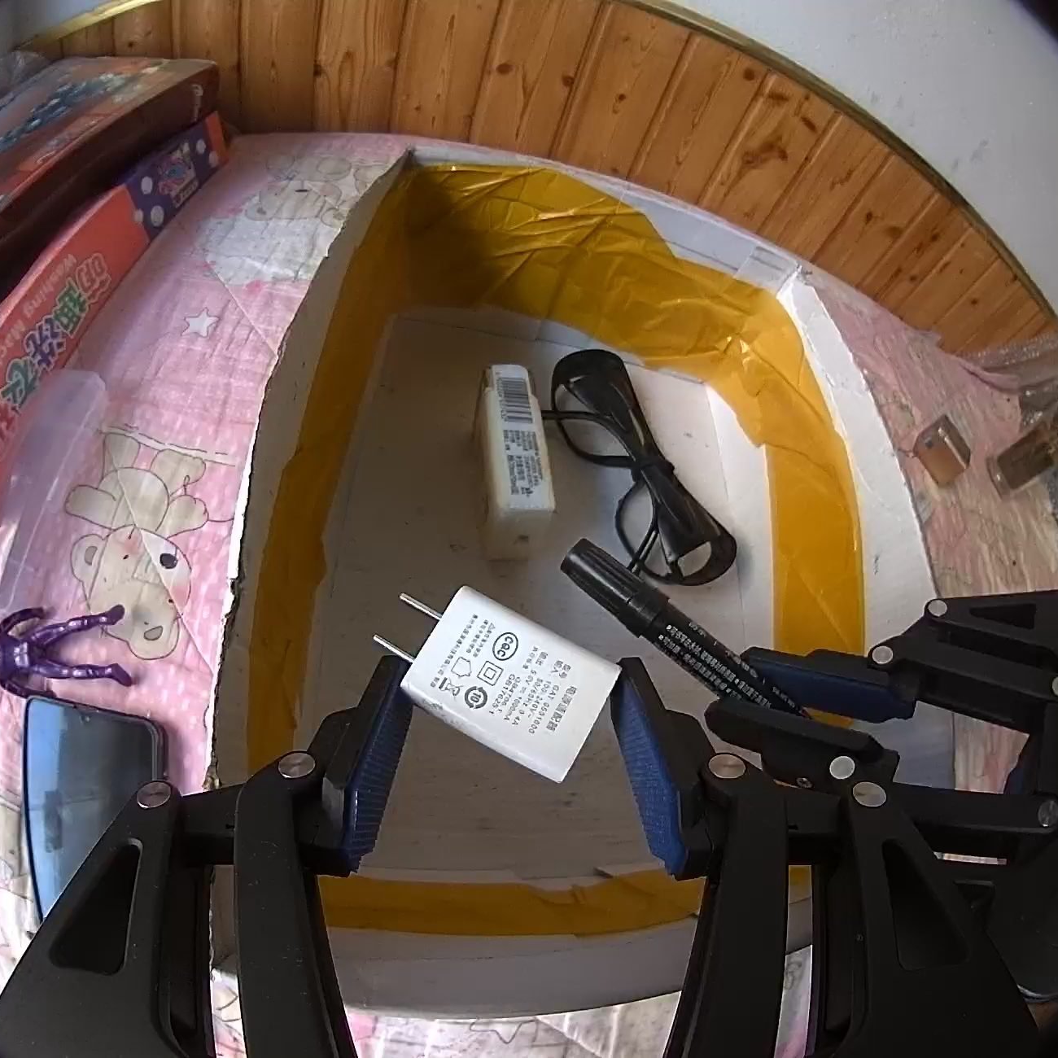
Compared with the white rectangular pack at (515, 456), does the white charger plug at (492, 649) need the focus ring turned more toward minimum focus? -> yes
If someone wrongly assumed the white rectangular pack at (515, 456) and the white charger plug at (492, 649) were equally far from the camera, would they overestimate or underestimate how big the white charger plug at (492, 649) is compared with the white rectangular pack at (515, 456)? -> overestimate
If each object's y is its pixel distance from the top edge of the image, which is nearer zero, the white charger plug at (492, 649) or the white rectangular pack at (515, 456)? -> the white rectangular pack
